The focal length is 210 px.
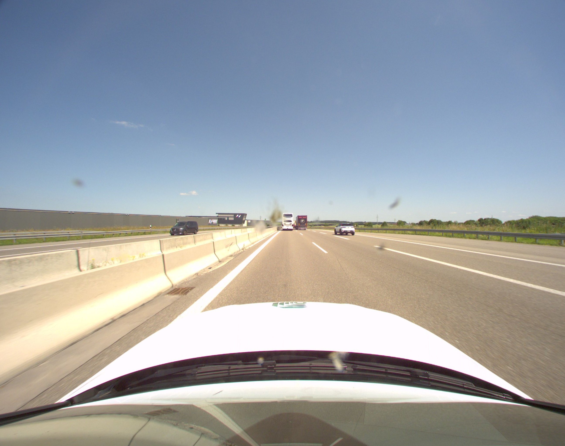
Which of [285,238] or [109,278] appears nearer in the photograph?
[109,278]

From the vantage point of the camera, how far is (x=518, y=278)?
5566 millimetres

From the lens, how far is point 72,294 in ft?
9.59

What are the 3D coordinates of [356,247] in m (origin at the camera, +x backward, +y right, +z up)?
(-12.86, 4.29, -1.56)

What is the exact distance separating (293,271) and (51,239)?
28.3 meters

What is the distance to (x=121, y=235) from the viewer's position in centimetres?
2753

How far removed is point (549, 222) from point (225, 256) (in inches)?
1060

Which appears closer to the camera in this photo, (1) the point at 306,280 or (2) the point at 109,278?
(2) the point at 109,278

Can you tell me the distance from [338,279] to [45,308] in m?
5.27

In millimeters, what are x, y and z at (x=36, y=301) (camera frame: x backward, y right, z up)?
(-2532, -2998, -943)

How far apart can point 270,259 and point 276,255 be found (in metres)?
1.12

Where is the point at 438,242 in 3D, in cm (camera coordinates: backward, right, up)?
(-1556, 1116, -151)

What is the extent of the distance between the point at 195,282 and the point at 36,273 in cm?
313

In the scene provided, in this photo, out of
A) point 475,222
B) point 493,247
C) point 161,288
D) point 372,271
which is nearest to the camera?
point 161,288

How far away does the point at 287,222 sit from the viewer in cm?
4666

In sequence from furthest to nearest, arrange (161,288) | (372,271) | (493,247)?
(493,247) → (372,271) → (161,288)

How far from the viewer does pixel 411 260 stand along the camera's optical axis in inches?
328

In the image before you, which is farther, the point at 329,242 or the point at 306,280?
the point at 329,242

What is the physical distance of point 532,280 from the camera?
17.7ft

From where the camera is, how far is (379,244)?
15.0 meters

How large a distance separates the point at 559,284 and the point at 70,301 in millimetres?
9670

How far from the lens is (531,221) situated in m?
20.0

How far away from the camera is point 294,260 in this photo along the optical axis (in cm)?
868
